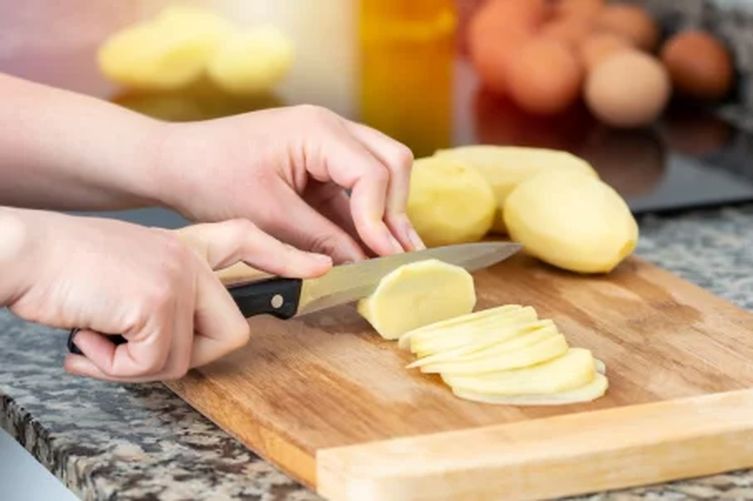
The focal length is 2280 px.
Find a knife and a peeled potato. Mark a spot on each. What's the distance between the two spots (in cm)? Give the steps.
Knife: at (344, 282), depth ≈ 97.4 cm
Peeled potato: at (512, 168), depth ≈ 113.2 cm
Difference across the image ≈ 9.7 cm
Depth difference = 113.2 − 97.4 = 15.8 cm
Straight-line distance = √(difference across the image² + depth difference²) = √(9.7² + 15.8²) = 18.5 cm
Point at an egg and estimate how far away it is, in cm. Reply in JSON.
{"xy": [627, 89], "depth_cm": 133.3}
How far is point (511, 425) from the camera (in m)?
0.885
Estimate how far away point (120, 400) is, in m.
0.957
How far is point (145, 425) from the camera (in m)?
0.932
